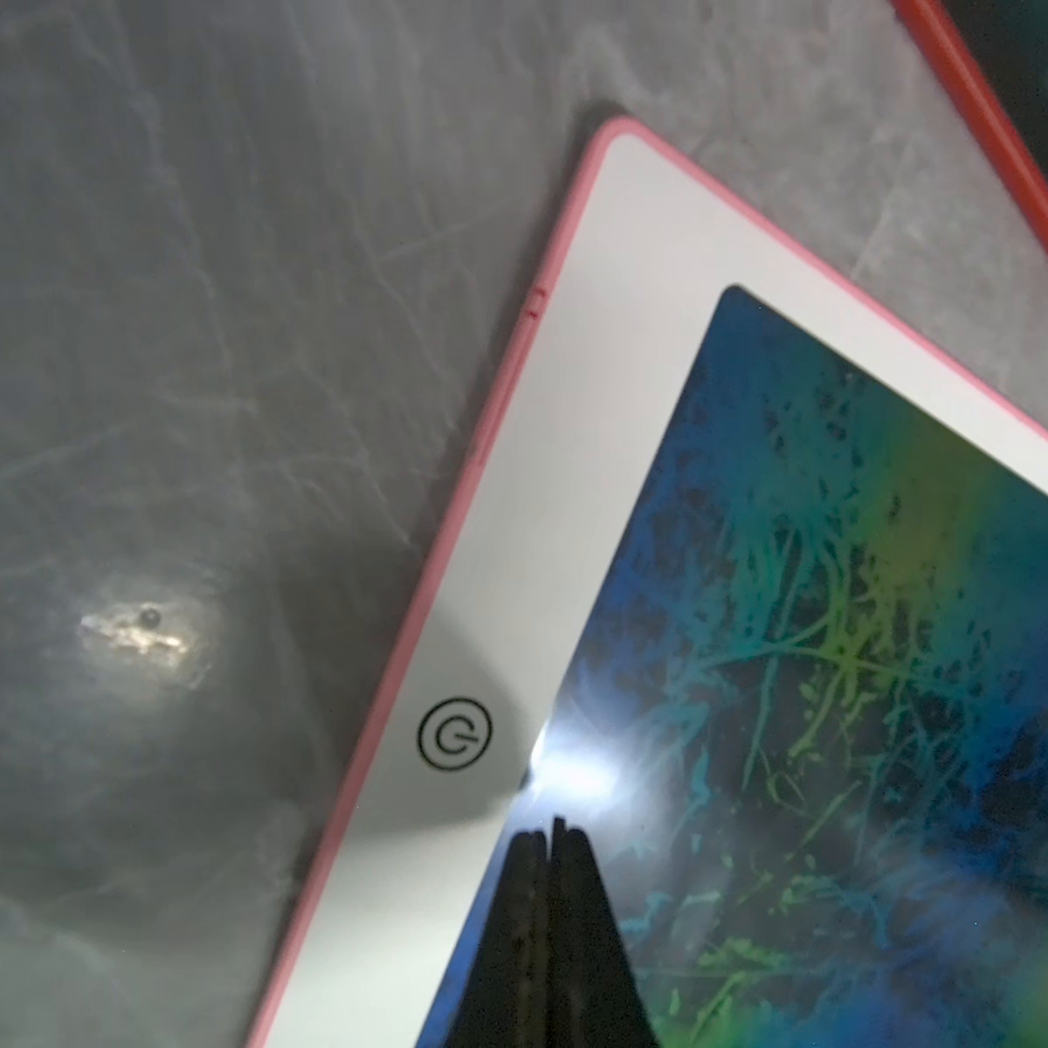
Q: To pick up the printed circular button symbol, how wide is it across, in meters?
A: 0.013 m.
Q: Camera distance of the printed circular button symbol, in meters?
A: 0.102 m.
